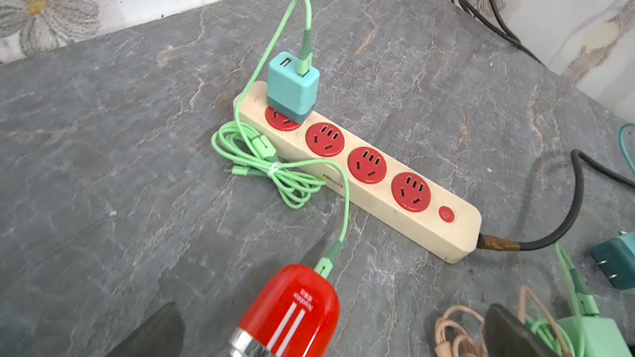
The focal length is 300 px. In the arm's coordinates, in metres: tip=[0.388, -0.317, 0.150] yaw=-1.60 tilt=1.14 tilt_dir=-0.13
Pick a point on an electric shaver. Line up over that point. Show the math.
Electric shaver: pixel (289, 332)
Spot straight below the gripper: (299, 356)
Gap right in the picture ≈ -0.006 m
Gap up in the picture ≈ 0.012 m
Picture right, in the arm's axes = (cos(yaw), sin(yaw)) = (cos(-1.60), sin(-1.60)) = (-0.029, -1.000)
Picture up, in the arm's axes = (-sin(yaw), cos(yaw)) = (1.000, -0.029)
Move = gap right * picture right + gap up * picture up = -0.006 * (-0.029, -1.000) + 0.012 * (1.000, -0.029) = (0.012, 0.006) m
Goal = tip + move = (0.388, -0.317) + (0.012, 0.006) = (0.400, -0.311) m
Distance to move = sqrt(0.012^2 + 0.006^2) = 0.013 m
Lined up to begin with (within 0.02 m)? 0.013 < 0.02, so yes
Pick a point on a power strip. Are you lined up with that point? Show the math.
Power strip: pixel (459, 232)
Spot straight below the gripper: (299, 356)
Gap right in the picture ≈ 0.129 m
Gap up in the picture ≈ 0.085 m
Picture right, in the arm's axes = (cos(yaw), sin(yaw)) = (cos(-1.60), sin(-1.60)) = (-0.029, -1.000)
Picture up, in the arm's axes = (-sin(yaw), cos(yaw)) = (1.000, -0.029)
Move = gap right * picture right + gap up * picture up = 0.129 * (-0.029, -1.000) + 0.085 * (1.000, -0.029) = (0.081, -0.131) m
Goal = tip + move = (0.388, -0.317) + (0.081, -0.131) = (0.469, -0.448) m
Distance to move = sqrt(0.081^2 + (-0.131)^2) = 0.154 m
Lined up (within 0.02 m)? 0.154 >= 0.02, so no
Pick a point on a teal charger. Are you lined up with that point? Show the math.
Teal charger: pixel (291, 87)
Spot straight below the gripper: (299, 356)
Gap right in the picture ≈ -0.023 m
Gap up in the picture ≈ 0.170 m
Picture right, in the arm's axes = (cos(yaw), sin(yaw)) = (cos(-1.60), sin(-1.60)) = (-0.029, -1.000)
Picture up, in the arm's axes = (-sin(yaw), cos(yaw)) = (1.000, -0.029)
Move = gap right * picture right + gap up * picture up = -0.023 * (-0.029, -1.000) + 0.170 * (1.000, -0.029) = (0.171, 0.018) m
Goal = tip + move = (0.388, -0.317) + (0.171, 0.018) = (0.559, -0.299) m
Distance to move = sqrt(0.171^2 + 0.018^2) = 0.172 m
Lined up (within 0.02 m)? 0.172 >= 0.02, so no
